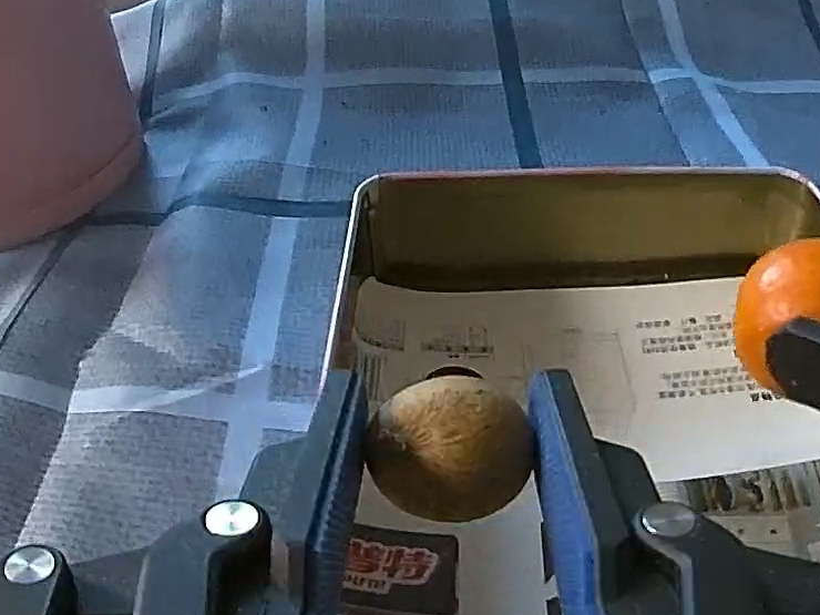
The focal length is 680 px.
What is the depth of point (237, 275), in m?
0.241
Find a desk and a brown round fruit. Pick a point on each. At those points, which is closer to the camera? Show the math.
Desk: pixel (546, 71), depth ≈ 35.3 cm
Brown round fruit: pixel (449, 450), depth ≈ 10.4 cm
Comparison: 10.4 < 35.3
Closer to the camera: brown round fruit
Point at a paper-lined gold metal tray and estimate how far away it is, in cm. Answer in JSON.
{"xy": [591, 209], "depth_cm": 21.9}
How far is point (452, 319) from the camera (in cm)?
22.0
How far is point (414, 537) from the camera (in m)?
0.153
